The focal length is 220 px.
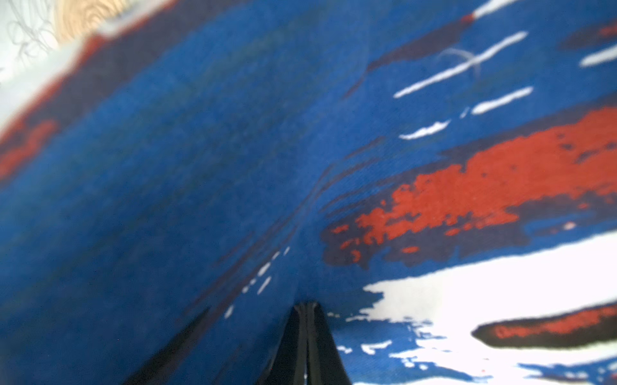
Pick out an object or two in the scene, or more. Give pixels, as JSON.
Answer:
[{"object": "long pants", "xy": [200, 166]}]

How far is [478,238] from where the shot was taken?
7.3cm

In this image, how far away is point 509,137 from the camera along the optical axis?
0.061 meters

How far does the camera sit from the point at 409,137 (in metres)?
0.066

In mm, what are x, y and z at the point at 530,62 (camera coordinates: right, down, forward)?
(56, -31, 54)

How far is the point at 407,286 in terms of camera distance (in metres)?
0.082

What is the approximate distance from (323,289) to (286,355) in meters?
0.028

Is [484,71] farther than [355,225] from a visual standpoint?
No

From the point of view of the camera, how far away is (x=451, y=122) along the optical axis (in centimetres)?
6.2

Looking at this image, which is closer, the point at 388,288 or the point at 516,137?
the point at 516,137

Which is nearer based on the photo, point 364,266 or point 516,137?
point 516,137

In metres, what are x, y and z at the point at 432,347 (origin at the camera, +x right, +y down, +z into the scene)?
(0.050, 0.057, 0.085)

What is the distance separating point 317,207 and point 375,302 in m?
0.043

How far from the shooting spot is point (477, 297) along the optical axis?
0.252ft

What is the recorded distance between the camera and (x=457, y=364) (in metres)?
0.084

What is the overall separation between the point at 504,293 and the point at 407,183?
0.050 metres

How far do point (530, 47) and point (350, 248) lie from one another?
72 millimetres

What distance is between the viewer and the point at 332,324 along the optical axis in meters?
0.093
